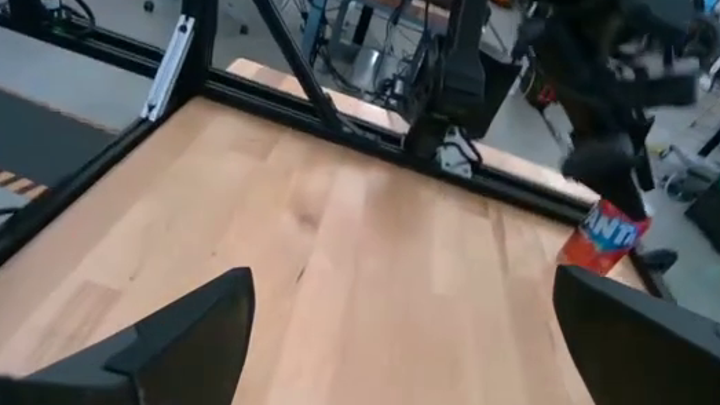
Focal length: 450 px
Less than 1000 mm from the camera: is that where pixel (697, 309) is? No
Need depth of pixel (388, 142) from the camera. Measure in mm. 709 mm
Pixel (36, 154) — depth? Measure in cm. 155.5 cm
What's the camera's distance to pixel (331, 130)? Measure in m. 0.678 m
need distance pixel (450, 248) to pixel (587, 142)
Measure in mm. 217 mm
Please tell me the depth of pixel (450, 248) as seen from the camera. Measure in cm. 56.5 cm
